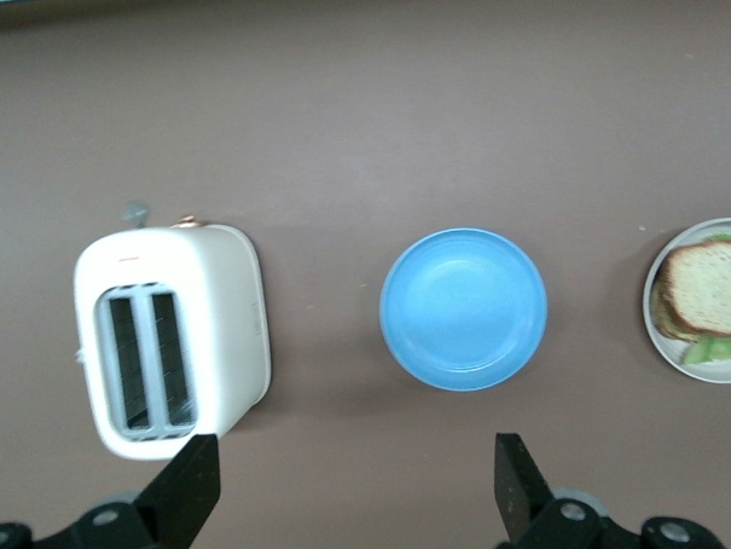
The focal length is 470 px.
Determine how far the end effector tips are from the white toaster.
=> 36.1cm
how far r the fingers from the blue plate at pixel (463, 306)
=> 43.2cm
